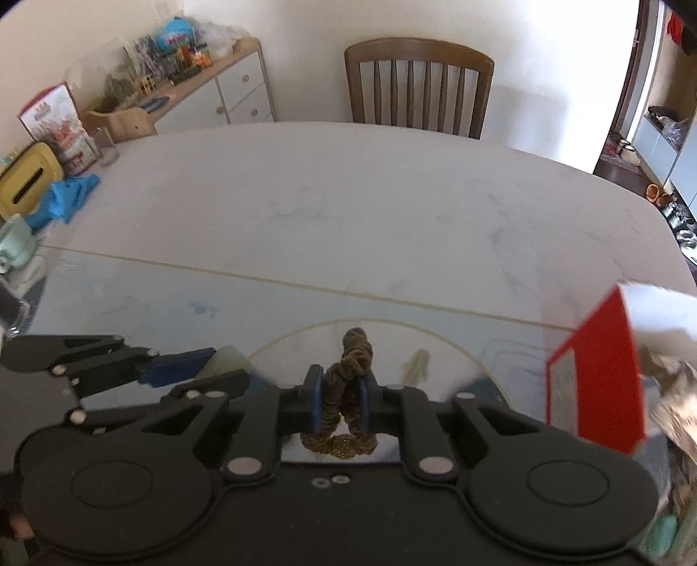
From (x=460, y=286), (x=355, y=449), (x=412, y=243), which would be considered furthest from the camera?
(x=412, y=243)

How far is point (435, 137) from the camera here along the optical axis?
40.8cm

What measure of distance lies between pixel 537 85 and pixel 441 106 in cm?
35.8

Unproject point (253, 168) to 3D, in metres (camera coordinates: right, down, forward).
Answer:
(-0.117, -0.171, 0.399)

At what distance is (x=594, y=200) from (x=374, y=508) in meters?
0.468

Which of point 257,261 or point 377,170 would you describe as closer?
point 257,261

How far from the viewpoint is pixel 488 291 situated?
0.872 ft

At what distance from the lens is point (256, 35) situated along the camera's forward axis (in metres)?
0.826

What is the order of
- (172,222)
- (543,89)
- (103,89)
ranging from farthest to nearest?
(543,89) → (103,89) → (172,222)

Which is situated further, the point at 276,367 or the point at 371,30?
the point at 371,30

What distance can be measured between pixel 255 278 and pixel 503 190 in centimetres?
29.7

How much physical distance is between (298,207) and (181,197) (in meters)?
0.176

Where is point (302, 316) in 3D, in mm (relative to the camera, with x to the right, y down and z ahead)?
(-32, 16, 268)

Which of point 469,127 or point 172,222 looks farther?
point 469,127

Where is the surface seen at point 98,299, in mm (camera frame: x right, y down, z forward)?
(-284, 3, 302)

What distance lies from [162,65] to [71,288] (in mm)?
862

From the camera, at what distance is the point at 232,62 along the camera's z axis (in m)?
0.756

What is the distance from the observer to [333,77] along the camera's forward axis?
943 millimetres

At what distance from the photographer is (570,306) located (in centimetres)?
24.8

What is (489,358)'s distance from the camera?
0.761 feet

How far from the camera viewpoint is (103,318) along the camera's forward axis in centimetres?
28.6

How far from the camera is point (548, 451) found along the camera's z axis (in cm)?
5.4

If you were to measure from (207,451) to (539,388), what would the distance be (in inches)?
9.43
